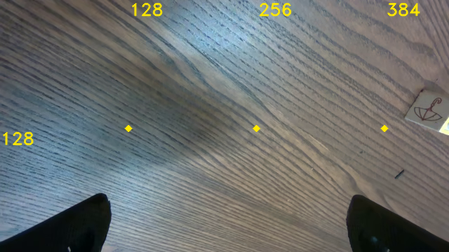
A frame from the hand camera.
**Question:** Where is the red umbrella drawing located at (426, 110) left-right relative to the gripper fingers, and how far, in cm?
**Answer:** Right 18.0 cm

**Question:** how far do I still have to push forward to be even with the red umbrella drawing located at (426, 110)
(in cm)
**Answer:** About 11.6 cm

